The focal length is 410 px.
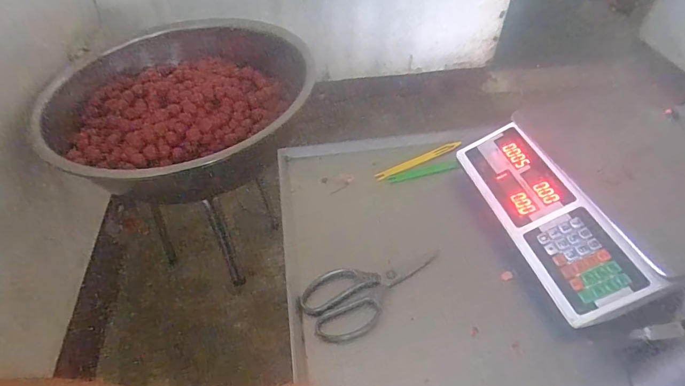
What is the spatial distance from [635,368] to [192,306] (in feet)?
4.104

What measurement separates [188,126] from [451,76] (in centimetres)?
160.1

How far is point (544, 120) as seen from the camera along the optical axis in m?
2.121

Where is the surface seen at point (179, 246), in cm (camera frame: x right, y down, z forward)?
(-56.8, 18.6, 142.7)

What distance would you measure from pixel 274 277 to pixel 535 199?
3.300ft

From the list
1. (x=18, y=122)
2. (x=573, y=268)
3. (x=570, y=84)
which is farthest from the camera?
(x=570, y=84)

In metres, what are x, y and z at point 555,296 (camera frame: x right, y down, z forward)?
(0.267, 0.130, 0.511)

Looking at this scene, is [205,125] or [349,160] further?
[205,125]

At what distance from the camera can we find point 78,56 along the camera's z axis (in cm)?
126.9

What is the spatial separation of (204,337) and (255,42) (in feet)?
3.157

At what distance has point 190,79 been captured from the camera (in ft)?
3.603

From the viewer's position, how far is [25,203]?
101.7 centimetres

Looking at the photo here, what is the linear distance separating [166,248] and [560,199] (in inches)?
49.78

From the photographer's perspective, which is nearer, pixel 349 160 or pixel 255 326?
pixel 349 160

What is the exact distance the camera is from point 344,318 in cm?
52.3

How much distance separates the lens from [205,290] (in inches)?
55.07

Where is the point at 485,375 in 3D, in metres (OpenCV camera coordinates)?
(0.180, 0.230, 0.516)

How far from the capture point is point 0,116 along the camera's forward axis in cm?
96.4

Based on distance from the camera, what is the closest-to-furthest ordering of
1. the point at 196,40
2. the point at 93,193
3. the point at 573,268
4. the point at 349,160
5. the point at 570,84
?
the point at 573,268 → the point at 349,160 → the point at 196,40 → the point at 93,193 → the point at 570,84

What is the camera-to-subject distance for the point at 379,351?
20.47 inches

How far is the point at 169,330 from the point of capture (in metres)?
1.352

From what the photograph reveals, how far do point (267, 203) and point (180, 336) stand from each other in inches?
20.95

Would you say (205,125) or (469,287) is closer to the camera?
(469,287)
